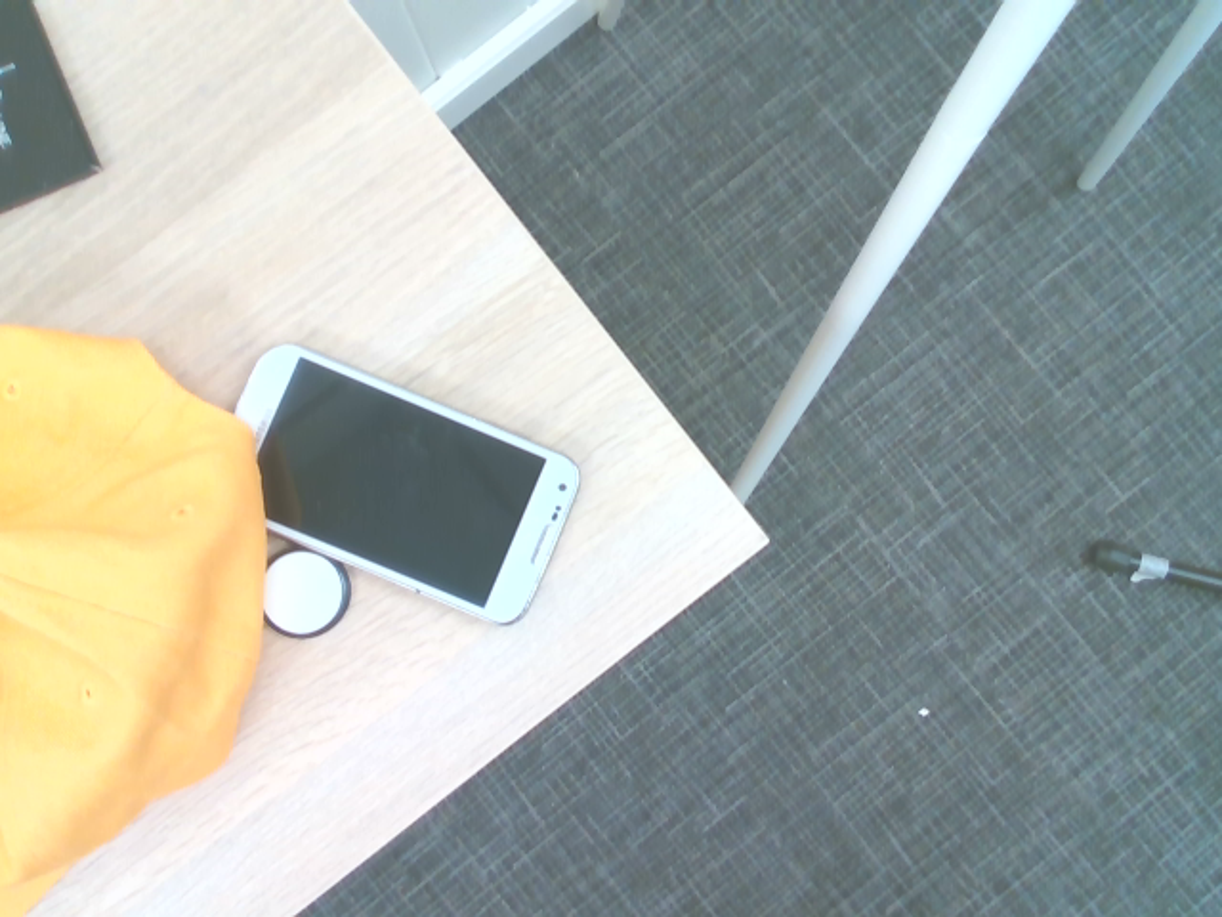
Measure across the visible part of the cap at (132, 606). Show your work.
Real size ≈ 15.9 cm
Edge pixels: (132, 342), (132, 818)
Size in the image = 818 − 342 = 476 px
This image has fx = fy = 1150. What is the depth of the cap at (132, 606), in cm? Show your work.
Distance from the camera = focal length × real size / size in the image = 1150 × 15.9 / 476 = 38.4 cm
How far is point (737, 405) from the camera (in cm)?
113.1
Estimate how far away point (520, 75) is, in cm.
115.0
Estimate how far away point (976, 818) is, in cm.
109.8
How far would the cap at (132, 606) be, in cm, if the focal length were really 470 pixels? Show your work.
Distance from the camera = focal length × real size / size in the image = 470 × 15.9 / 476 = 15.7 cm
